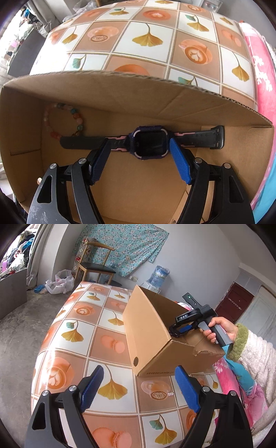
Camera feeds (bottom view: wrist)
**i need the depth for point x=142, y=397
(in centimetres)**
18.4 centimetres.

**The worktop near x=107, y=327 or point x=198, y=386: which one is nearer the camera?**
Point x=198, y=386.

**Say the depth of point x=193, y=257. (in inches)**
56.2 inches.

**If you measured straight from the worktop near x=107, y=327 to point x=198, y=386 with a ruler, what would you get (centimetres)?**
25.1 centimetres.

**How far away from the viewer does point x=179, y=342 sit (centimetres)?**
14.3 centimetres.

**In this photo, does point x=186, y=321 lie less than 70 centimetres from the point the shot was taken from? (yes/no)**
Yes.

